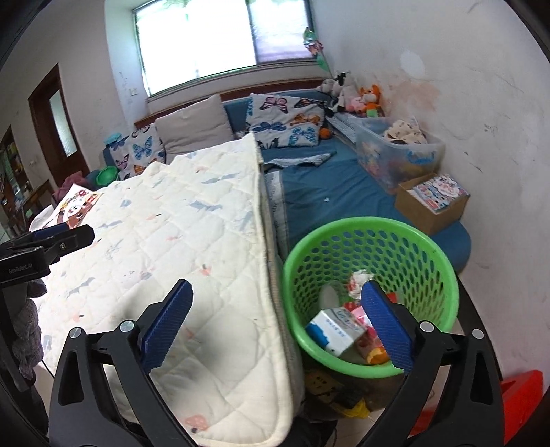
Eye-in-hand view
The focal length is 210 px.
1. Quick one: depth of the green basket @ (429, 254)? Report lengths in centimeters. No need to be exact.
Somewhere near 29 cm.
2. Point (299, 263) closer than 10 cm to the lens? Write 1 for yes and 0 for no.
0
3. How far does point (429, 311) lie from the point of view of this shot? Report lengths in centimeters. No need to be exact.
It's 26 cm away.
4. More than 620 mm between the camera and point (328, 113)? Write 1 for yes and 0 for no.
1
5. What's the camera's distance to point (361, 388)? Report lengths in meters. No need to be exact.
That's 0.31 m.
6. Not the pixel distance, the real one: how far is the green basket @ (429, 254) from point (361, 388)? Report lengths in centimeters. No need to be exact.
It comes to 30 cm.
